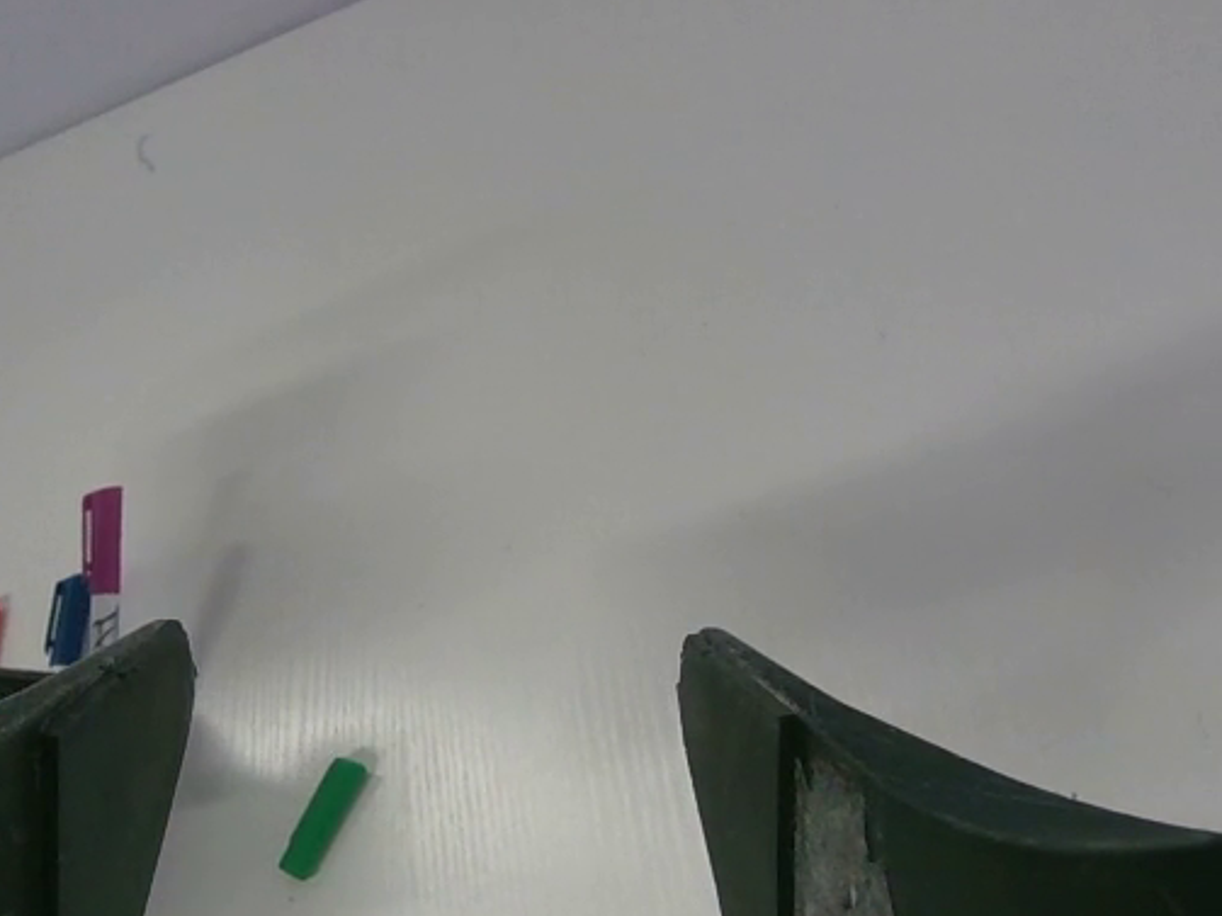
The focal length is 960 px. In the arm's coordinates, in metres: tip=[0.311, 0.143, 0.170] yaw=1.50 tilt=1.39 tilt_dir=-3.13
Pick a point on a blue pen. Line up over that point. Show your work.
Blue pen: at (69, 611)
Going straight down, the gripper lands at: (677, 832)
Error right in the image ≈ -0.242 m
Error up in the image ≈ 0.103 m
Image right, in the arm's axes = (cos(yaw), sin(yaw)) = (cos(1.50), sin(1.50)) = (0.071, 0.997)
Image up, in the arm's axes = (-sin(yaw), cos(yaw)) = (-0.997, 0.071)
Move = error right × image right + error up × image up = -0.242 × (0.071, 0.997) + 0.103 × (-0.997, 0.071) = (-0.120, -0.234) m
New position = tip + move = (0.311, 0.143) + (-0.120, -0.234) = (0.191, -0.091) m
Distance to move = √((-0.120)² + (-0.234)²) = 0.263 m
Lined up before moving (within 0.02 m)? 0.263 ≥ 0.02, so no
